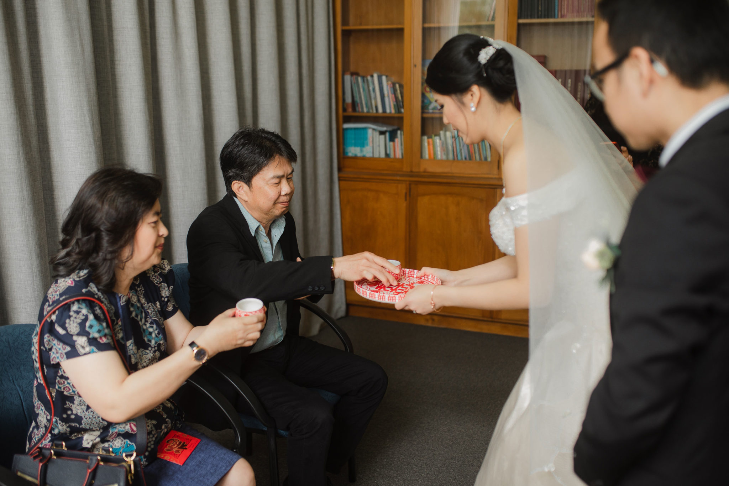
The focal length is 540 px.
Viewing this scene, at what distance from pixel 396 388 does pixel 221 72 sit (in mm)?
1866

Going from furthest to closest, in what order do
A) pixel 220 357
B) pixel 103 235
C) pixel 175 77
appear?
pixel 175 77
pixel 220 357
pixel 103 235

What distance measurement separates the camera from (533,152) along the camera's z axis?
56.5 inches

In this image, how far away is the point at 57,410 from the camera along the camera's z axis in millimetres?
1293

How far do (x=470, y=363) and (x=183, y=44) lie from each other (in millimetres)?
2328

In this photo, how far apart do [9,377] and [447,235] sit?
2707 mm

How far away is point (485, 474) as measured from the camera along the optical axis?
152 centimetres

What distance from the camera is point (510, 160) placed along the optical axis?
155 centimetres

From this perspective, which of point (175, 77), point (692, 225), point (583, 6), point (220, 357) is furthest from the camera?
point (583, 6)

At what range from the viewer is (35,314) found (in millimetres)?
1824

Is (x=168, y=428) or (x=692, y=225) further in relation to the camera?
(x=168, y=428)

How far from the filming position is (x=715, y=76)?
784mm

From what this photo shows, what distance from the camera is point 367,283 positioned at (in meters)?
1.89

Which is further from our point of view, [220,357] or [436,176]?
[436,176]

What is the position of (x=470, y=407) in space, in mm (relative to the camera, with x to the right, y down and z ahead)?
(541, 845, 2750)

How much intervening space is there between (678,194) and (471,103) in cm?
101

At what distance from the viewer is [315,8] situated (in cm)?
346

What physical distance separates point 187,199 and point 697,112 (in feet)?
6.86

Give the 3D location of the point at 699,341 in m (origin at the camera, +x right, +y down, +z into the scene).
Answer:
(0.46, 0.13, 0.73)

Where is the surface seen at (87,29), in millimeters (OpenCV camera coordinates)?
(-983, -755, 1899)

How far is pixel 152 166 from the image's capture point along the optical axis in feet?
7.25

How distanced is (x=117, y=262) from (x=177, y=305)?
1.38 ft
